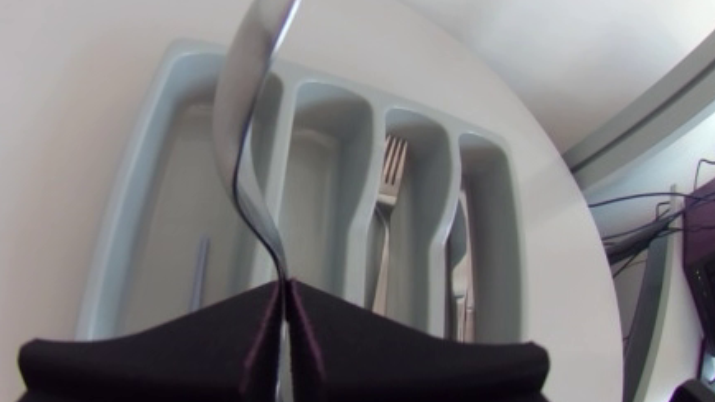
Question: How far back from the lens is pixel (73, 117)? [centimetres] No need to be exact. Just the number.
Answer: 22

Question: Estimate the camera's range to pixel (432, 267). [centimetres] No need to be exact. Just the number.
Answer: 26

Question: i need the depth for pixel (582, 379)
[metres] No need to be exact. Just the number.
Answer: 0.33

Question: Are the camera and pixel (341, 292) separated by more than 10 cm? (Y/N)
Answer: Y

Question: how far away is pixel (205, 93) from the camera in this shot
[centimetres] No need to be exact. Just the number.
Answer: 25

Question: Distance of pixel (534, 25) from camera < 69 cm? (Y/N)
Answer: Y

